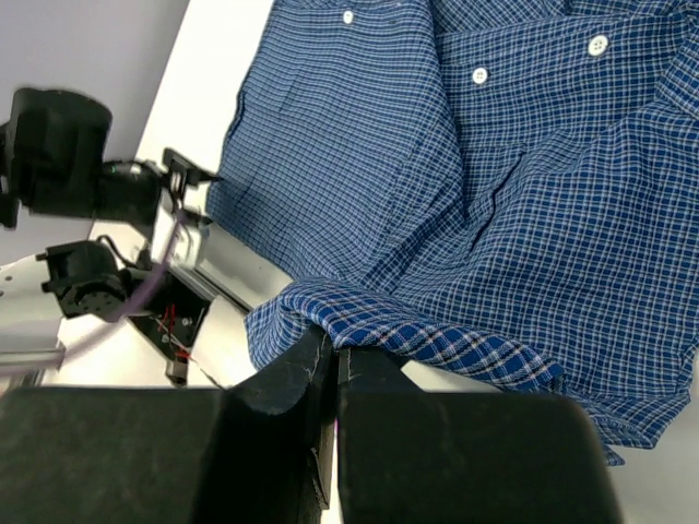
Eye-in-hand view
Operator: whats closer to the camera pixel (265, 275) or pixel (120, 240)
Robot: pixel (265, 275)
Operator: Quick one: depth of pixel (583, 97)? No need to be exact.
Robot: 31 cm
Operator: distance from camera to pixel (214, 199)? No need to be exact.
Robot: 58 cm
Operator: Is the camera more than 16 cm away from pixel (616, 276)? True or false?
Robot: true
Operator: how far is it pixel (120, 240) to pixel (616, 276)
No need to be exact.
Robot: 72 cm
Operator: Tell me if pixel (556, 341) is nearer to the camera than 61 cm. True or false?
Robot: true
Operator: the depth at pixel (262, 112)? No need to be exact.
Robot: 55 cm
Operator: How far do you reckon pixel (556, 341) is from pixel (214, 199)? No need to be exact.
Robot: 46 cm
